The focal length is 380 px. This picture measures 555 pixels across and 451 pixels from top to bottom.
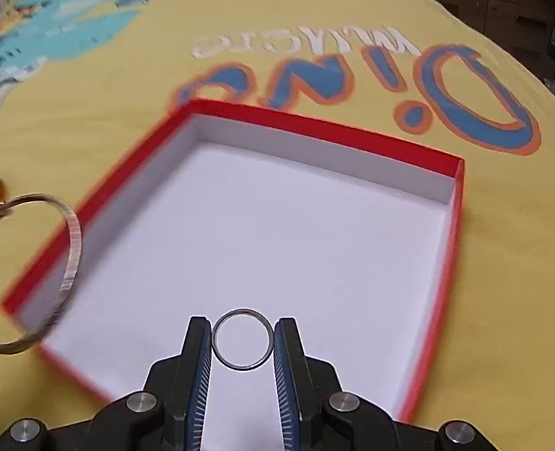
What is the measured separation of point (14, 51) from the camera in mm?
611

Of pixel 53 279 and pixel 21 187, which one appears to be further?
pixel 21 187

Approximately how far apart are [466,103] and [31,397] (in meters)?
0.411

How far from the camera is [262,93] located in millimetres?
344

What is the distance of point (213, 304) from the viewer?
20.6 cm

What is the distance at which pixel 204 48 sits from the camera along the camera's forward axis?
437 mm

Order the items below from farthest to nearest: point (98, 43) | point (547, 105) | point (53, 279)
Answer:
point (98, 43), point (547, 105), point (53, 279)

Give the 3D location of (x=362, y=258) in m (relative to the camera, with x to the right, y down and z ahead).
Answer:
(0.050, 0.019, 0.219)

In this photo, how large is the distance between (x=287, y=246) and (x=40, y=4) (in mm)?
1343

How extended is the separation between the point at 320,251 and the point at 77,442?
177mm

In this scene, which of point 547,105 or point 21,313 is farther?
point 547,105

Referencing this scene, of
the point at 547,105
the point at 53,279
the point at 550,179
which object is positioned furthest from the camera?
the point at 547,105

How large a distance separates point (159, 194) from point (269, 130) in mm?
91

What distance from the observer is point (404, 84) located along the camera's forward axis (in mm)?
338

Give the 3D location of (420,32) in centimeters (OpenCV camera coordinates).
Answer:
(20.4, -26.6, 45.8)

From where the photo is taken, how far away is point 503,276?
0.199 meters

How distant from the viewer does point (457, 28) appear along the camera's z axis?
1.631 ft

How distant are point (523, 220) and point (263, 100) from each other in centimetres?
23.9

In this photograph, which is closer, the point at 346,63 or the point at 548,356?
the point at 548,356

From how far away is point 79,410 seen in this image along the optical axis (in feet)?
0.534

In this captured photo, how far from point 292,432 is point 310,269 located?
14.4cm

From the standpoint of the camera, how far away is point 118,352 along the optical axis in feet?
0.617

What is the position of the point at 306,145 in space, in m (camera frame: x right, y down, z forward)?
(0.021, -0.056, 0.263)
